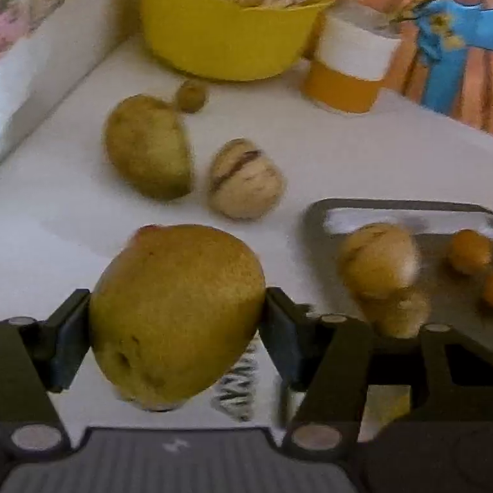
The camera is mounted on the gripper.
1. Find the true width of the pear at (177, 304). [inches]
Close to 2.2 in.
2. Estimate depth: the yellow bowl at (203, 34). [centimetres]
Its depth is about 40.5 cm.
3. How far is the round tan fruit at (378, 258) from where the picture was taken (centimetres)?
The depth is 24.0 cm.
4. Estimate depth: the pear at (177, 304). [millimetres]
Maybe 125 mm.
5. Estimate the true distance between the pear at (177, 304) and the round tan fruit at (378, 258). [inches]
Estimated: 6.2 in.
